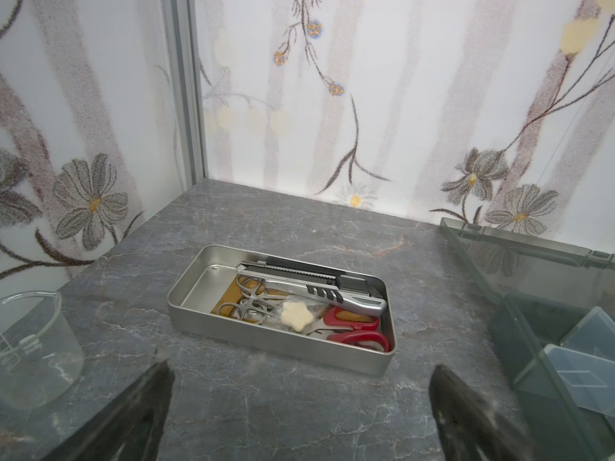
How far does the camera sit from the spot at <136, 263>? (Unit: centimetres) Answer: 27.6 cm
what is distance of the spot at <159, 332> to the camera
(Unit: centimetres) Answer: 21.7 cm
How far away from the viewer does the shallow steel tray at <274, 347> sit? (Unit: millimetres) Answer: 215 mm
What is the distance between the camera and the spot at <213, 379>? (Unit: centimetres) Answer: 19.4 cm
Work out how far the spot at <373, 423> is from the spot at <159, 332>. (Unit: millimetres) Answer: 183 mm
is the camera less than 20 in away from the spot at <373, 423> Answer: Yes
